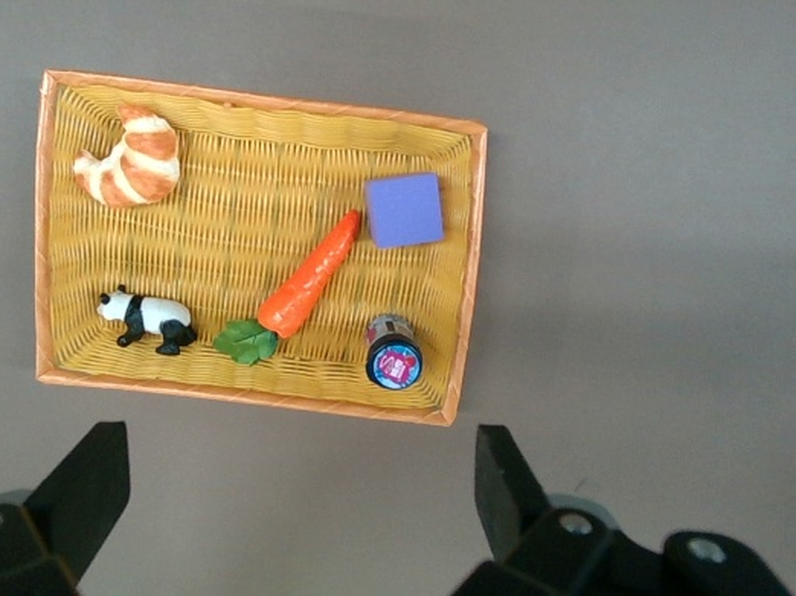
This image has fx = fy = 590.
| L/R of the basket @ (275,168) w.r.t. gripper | left |
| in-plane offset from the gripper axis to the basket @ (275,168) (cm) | left: 5.3, then up: 9.2 |
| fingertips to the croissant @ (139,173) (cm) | 42.0 |
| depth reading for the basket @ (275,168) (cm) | 58.2 |
